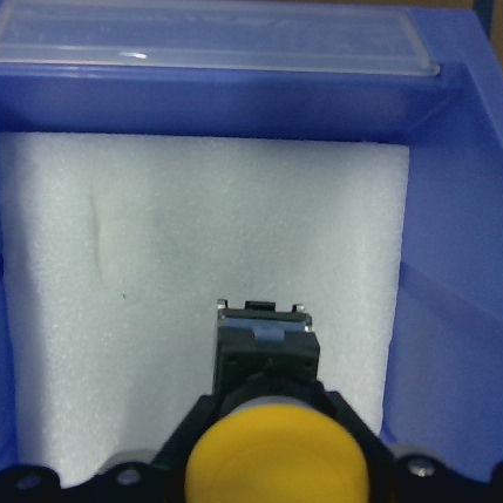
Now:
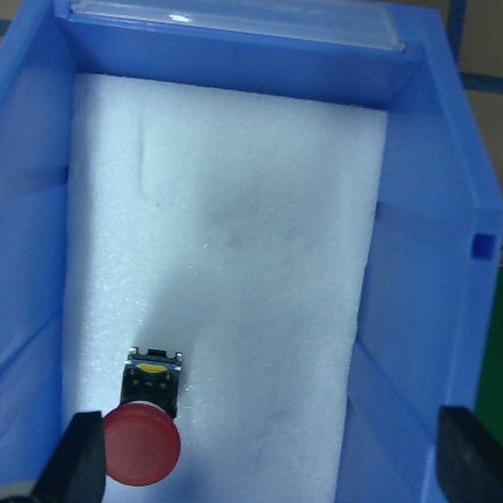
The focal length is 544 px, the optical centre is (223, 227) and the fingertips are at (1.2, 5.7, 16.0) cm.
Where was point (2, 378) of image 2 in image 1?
out of view
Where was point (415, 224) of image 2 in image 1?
[469, 317]
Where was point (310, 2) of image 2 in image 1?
[300, 14]
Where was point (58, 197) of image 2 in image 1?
out of view
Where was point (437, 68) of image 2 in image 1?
[490, 100]
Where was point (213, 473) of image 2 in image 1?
out of view
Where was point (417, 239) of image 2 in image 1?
[473, 338]
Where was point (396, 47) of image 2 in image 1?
[428, 71]
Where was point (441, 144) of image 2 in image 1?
[502, 207]
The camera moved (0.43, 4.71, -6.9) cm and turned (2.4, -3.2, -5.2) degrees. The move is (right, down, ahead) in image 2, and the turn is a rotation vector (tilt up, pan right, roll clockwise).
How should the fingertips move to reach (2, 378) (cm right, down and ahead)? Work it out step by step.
In image 1: out of view, so can't triangulate
Depth: about 23.6 cm
Right of the camera = (x - centre x) * depth / focal length = (2 - 223) * 23.6 / 544 = -9.6 cm
Down from the camera = (y - centre y) * depth / focal length = (378 - 227) * 23.6 / 544 = 6.6 cm
Offset = (right, down, depth) - fingertips = (-9.6, 6.6, 23.6) - (1.2, 5.7, 16.0) = (-10.8, 0.9, 7.6) cm
Between the fingers? no
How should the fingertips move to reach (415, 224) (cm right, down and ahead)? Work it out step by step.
In image 1: (469, 317)
Lens distortion: small
With the camera's turn undone = (469, 317) rotated by (-2.4, 3.2, 5.2) degrees = (498, 368)
Disparity in y = 368 - 224 = 144 px
Pixels from centre = 368 - 227 = 141 px
Depth = (focal length * move down - pixels from centre * move ahead) / disparity = (544 * 4.71 - 141 * (-6.9)) / 144 = (2562.24 - (-972.9)) / 144 = 3535.14 / 144 = 24.5 cm
Right of the camera = (x - centre x) * depth / focal length = (415 - 223) * 24.5 / 544 = 8.6 cm
Down from the camera = (y - centre y) * depth / focal length = (224 - 227) * 24.5 / 544 = -0.1 cm
Offset = (right, down, depth) - fingertips = (8.6, -0.1, 24.5) - (1.2, 5.7, 16.0) = (7.4, -5.8, 8.5) cm
Between the fingers? no
